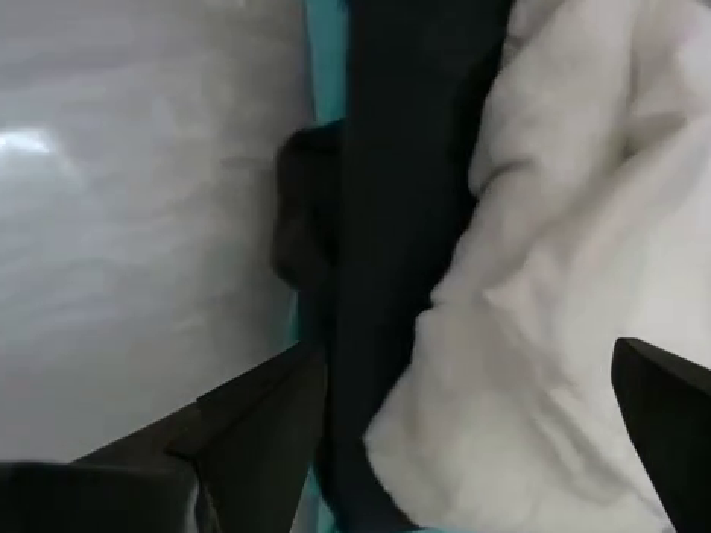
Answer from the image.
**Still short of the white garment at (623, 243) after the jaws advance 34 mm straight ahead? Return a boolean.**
True

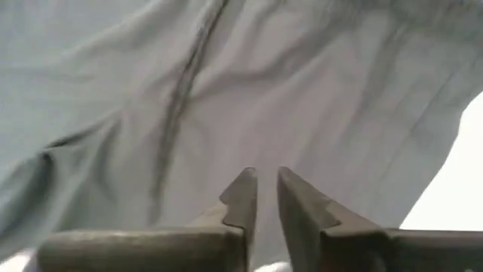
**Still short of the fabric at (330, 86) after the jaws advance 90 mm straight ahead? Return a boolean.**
True

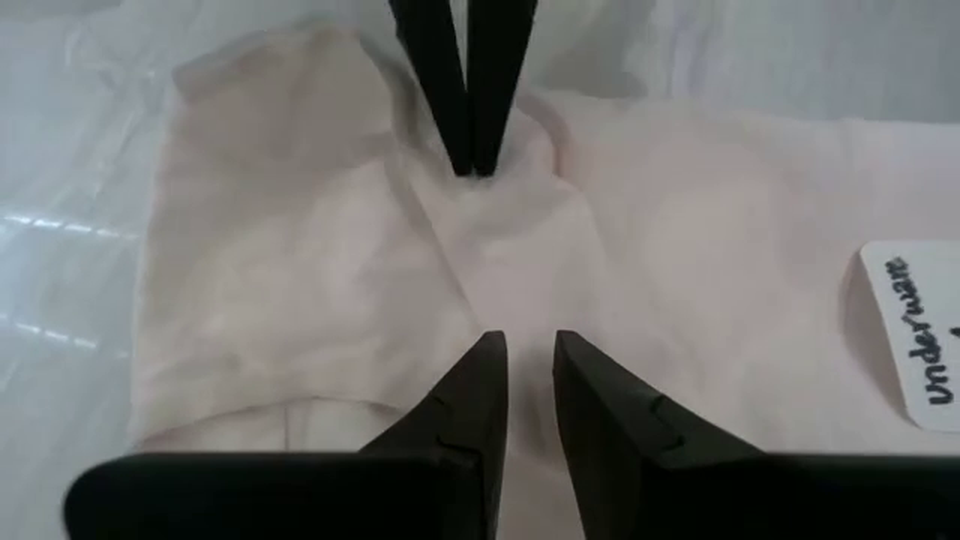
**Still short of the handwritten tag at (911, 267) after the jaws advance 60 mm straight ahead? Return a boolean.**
False

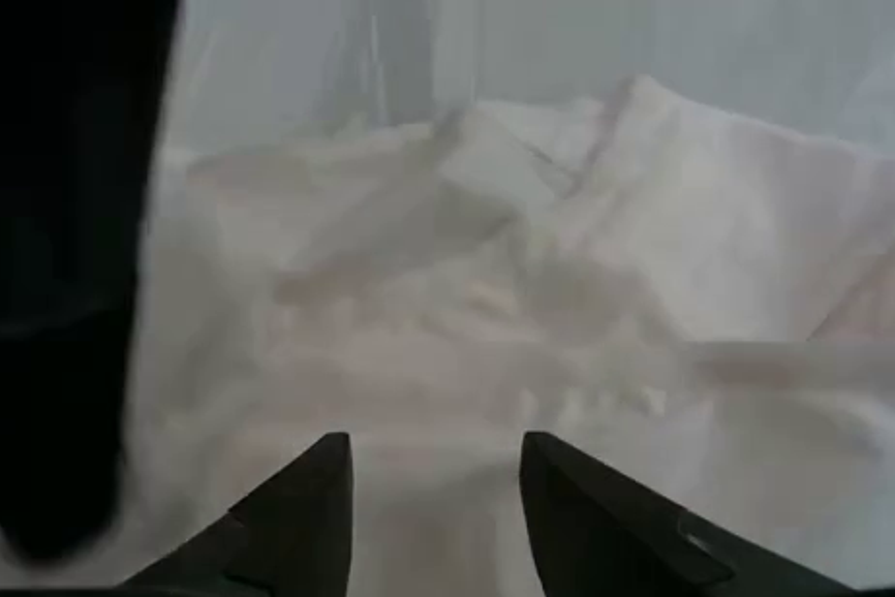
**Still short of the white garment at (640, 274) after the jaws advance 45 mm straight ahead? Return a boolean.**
False

